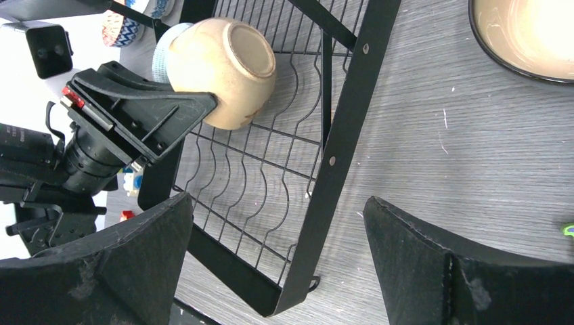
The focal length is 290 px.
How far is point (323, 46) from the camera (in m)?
0.207
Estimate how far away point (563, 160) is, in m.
0.193
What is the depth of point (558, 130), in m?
0.196
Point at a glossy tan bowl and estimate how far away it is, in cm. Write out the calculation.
Location: (220, 61)
Opposite edges: (187, 29), (261, 107)
Span in the image = √((261 − 187)² + (107 − 29)²) = 108 px
Actual span ≈ 9.8 cm
Distance = focal length × actual span ÷ span in the image = 290 × 9.8 ÷ 108 = 26.3 cm
